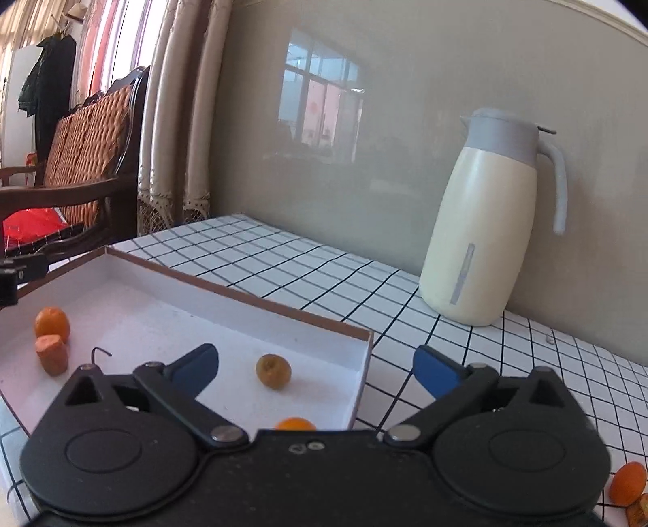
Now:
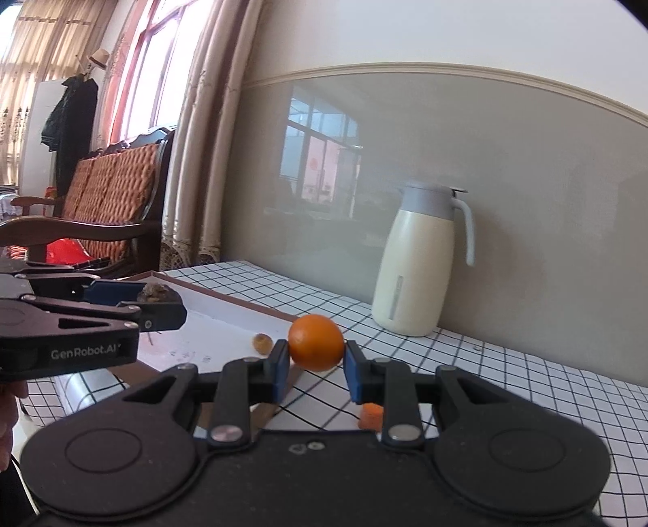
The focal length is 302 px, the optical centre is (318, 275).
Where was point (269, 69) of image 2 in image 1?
out of view
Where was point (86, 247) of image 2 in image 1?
[63, 212]
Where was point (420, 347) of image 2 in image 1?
[492, 345]
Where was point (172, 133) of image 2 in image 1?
[148, 68]
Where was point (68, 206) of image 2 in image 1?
[48, 170]
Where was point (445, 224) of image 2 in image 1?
[529, 174]
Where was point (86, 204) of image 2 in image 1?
[64, 164]
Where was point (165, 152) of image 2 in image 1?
[140, 91]
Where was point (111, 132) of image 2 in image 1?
[90, 85]
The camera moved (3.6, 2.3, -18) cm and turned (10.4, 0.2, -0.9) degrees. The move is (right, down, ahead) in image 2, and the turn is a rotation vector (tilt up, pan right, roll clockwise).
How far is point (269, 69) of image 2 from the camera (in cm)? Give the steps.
Match in image 1: out of view, so can't triangulate
Depth by eye ≈ 75.8 cm
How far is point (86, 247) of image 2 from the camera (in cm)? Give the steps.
Match in image 1: (63, 212)
Lens distortion: too large to triangulate
Depth by eye ≈ 111.5 cm
